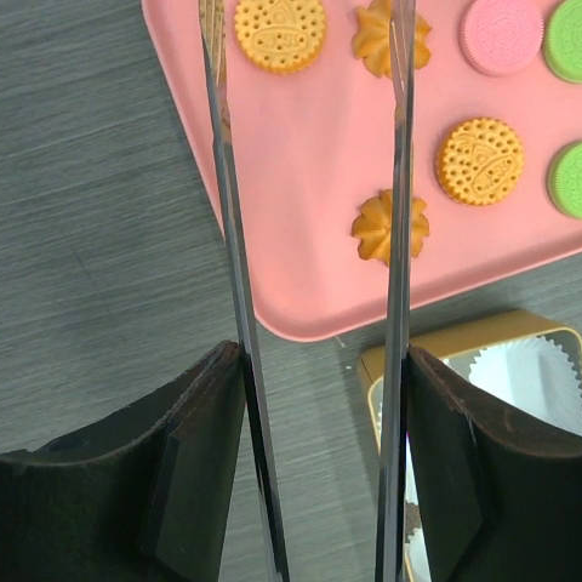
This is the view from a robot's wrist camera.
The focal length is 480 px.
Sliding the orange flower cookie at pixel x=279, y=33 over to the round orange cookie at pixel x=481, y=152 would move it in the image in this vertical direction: down.
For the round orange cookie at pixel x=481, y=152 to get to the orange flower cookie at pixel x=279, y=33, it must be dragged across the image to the left.
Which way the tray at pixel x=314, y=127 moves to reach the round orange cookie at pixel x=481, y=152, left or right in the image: right.
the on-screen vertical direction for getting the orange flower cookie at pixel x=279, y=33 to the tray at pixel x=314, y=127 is down
